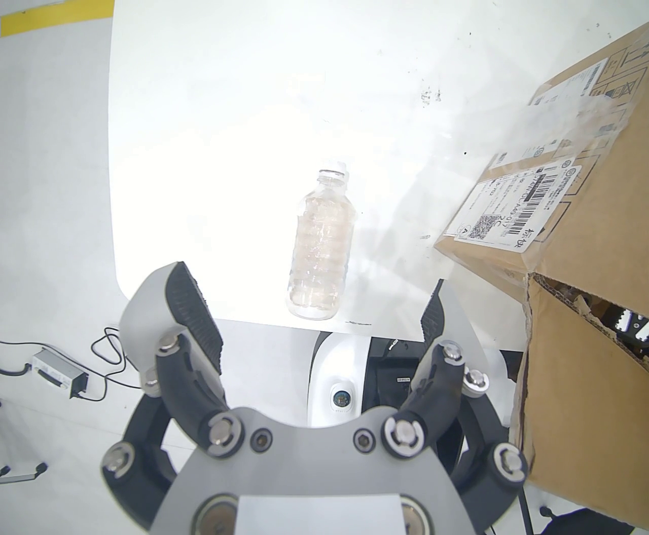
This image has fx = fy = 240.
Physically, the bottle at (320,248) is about 20.1cm in length.
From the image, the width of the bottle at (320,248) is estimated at 6.5cm.
